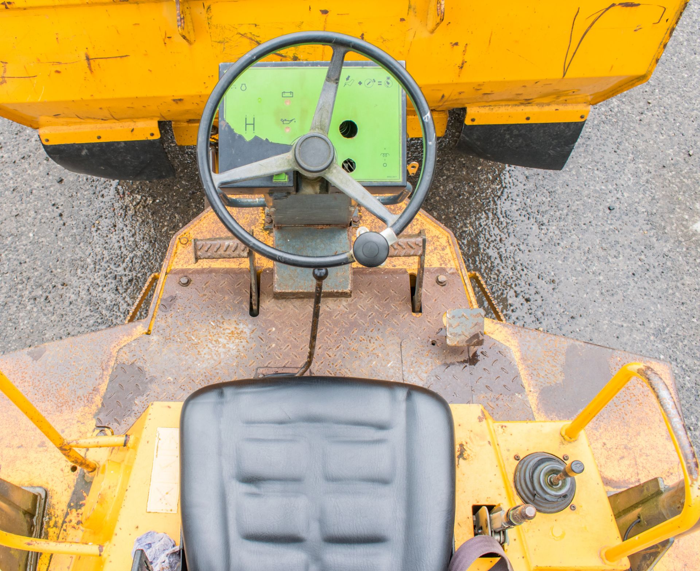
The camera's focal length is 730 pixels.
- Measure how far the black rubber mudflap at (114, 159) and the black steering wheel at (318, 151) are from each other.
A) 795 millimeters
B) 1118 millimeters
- A
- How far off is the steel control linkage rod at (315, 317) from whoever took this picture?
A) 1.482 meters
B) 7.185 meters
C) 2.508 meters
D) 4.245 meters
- A
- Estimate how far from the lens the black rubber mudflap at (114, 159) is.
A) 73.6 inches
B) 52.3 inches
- A
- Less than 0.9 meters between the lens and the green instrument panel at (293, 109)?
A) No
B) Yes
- A
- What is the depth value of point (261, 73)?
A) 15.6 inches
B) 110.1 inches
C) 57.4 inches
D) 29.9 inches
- C
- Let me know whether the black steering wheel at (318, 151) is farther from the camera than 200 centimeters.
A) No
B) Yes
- A
